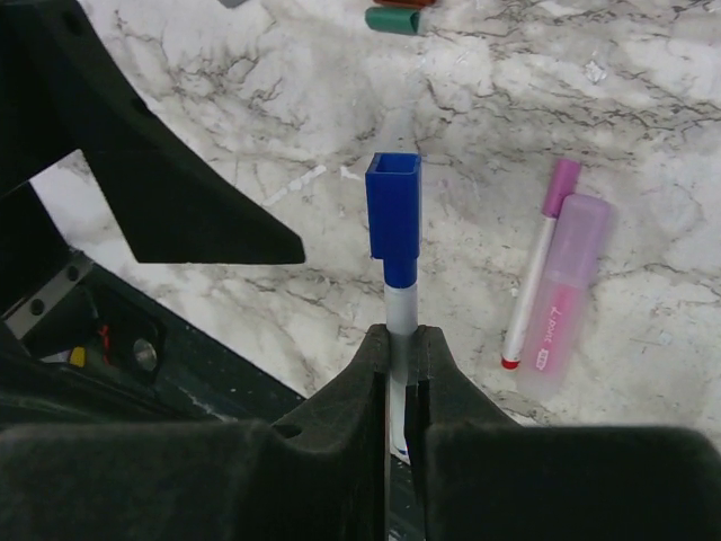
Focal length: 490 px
To grasp the stubby lilac plastic cap at column 577, row 237, the gripper must open about twenty-four millimetres.
Measured end to end, the stubby lilac plastic cap at column 577, row 237 is approximately forty-five millimetres.
Seen from the camera, the pink cap at column 568, row 168 lies at a depth of two hundred forty-nine millimetres.
